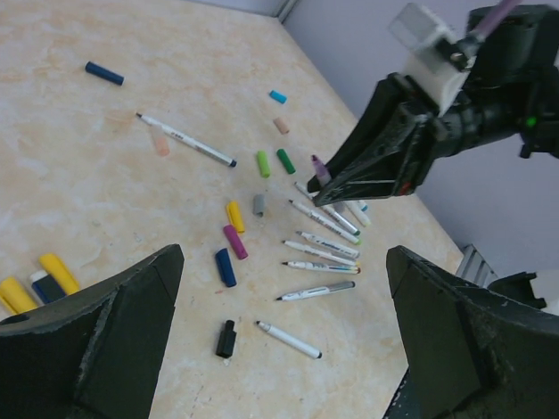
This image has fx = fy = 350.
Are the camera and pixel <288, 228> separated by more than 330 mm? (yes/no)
yes
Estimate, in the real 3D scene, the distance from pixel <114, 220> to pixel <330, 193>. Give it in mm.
~209 mm
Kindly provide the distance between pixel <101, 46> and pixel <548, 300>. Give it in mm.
649 mm or so.
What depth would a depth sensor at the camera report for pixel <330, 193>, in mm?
Pixel <330, 193> sits about 330 mm away.
